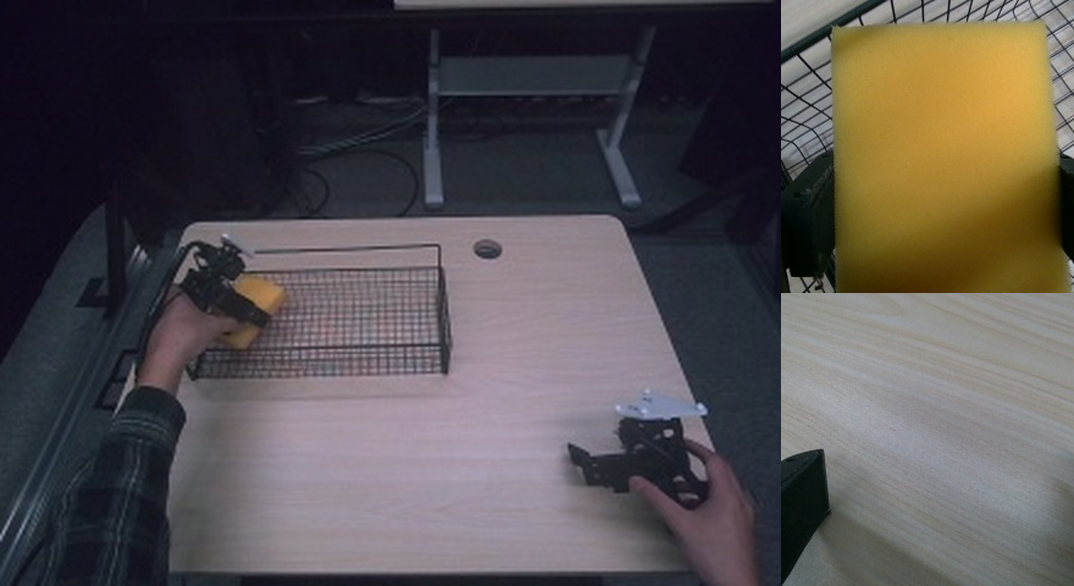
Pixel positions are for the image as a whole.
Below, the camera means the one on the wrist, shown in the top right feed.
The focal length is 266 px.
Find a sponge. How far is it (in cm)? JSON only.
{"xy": [942, 159], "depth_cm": 7.7}
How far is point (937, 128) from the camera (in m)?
0.077
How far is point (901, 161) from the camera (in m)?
0.077
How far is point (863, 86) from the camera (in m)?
0.077
